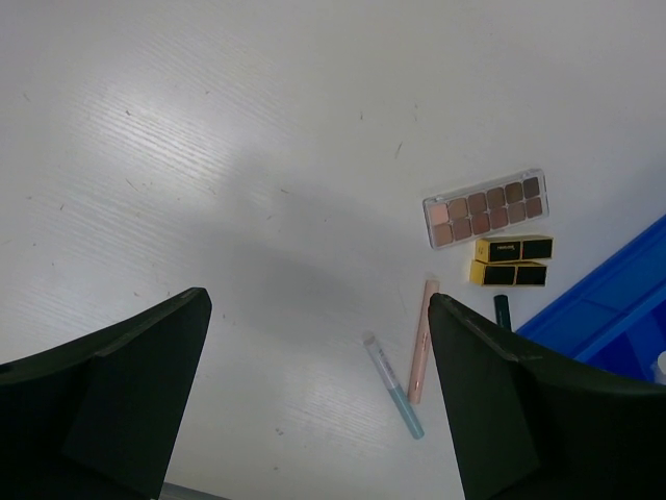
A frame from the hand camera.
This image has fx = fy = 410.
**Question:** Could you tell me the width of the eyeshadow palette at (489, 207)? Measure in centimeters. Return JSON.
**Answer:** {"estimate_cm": 5.0}

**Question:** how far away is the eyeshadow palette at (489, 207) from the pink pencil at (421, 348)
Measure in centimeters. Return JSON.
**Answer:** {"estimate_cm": 15.7}

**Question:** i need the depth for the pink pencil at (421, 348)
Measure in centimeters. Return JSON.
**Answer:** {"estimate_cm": 41.9}

